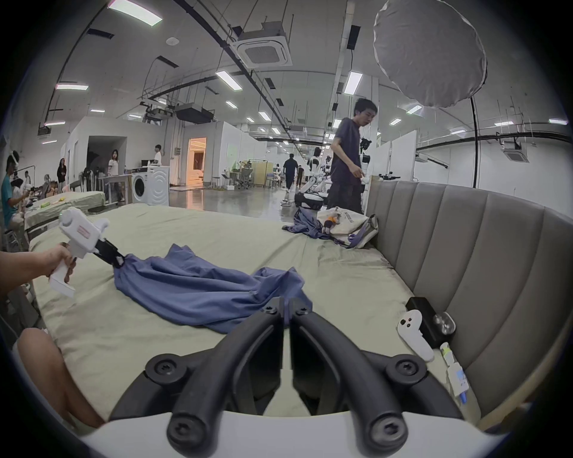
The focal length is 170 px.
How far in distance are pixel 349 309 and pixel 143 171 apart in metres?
3.522

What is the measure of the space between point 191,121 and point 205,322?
8.420 metres

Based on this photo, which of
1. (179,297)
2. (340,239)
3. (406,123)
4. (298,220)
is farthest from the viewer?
(406,123)

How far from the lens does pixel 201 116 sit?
5584 mm

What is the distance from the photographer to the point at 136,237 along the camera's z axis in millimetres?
565

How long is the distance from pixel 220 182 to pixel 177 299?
6.988 m

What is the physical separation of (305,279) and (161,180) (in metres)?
3.398

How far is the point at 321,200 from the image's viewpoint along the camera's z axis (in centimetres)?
407.3

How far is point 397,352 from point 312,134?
27.337 ft

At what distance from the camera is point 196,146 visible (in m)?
6.325

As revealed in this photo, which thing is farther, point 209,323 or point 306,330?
point 209,323

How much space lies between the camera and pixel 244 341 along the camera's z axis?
0.063 metres

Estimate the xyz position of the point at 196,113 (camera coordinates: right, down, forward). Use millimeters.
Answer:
(-3697, -4771, 5303)

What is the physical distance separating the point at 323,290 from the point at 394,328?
0.701 feet

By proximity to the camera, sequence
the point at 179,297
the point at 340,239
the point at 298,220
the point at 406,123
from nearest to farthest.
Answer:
the point at 179,297 < the point at 340,239 < the point at 298,220 < the point at 406,123

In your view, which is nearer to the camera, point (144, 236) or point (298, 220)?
point (144, 236)

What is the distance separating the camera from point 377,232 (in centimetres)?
77.0

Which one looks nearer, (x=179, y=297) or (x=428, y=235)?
(x=179, y=297)

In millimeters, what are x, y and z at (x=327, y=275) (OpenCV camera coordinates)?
(128, 146, 514)

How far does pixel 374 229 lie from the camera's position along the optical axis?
0.769 metres

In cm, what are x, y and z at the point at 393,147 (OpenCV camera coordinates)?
(201.2, -154.1, 255.7)

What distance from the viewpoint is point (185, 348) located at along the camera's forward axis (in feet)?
0.698

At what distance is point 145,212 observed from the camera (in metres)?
0.934
